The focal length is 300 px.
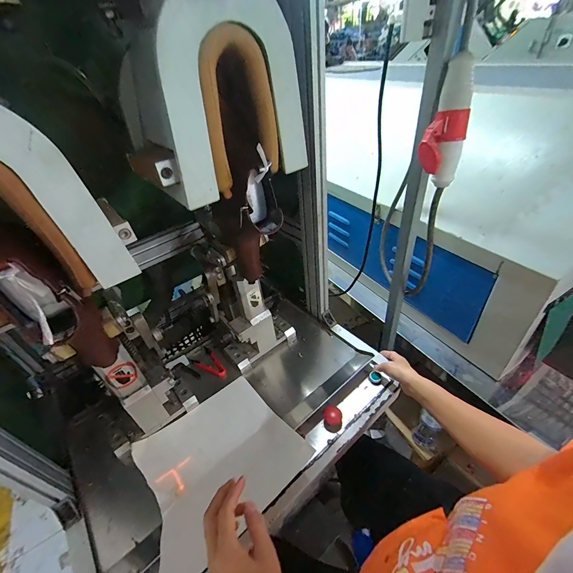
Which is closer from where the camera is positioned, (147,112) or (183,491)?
(147,112)

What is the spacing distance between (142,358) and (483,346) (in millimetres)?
843

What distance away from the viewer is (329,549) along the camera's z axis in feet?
1.97

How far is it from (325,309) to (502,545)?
60.4 cm

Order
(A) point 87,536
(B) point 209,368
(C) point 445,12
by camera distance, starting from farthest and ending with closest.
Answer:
(B) point 209,368, (A) point 87,536, (C) point 445,12

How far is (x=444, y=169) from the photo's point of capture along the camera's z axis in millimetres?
527

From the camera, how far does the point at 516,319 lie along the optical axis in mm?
699

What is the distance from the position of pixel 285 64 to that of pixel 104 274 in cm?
34.2

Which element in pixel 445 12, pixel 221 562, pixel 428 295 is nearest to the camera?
pixel 221 562

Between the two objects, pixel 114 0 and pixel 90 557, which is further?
pixel 90 557

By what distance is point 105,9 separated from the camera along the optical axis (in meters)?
0.38

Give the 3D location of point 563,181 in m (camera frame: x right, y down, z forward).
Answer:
(0.523, -0.199, 0.561)

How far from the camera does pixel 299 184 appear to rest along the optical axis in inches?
24.79

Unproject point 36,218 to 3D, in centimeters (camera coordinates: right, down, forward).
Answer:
(-24.5, -6.6, 29.1)

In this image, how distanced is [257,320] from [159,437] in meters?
0.32

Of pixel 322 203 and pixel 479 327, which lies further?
pixel 479 327

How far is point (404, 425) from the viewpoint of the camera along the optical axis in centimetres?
116.9

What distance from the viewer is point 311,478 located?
56.2 cm

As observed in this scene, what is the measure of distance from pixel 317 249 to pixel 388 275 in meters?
0.33

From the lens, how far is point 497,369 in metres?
0.79

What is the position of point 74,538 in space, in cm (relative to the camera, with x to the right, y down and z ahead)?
(-36.5, 43.3, 51.1)

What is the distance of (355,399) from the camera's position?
0.69m

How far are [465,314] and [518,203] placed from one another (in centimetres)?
30.2
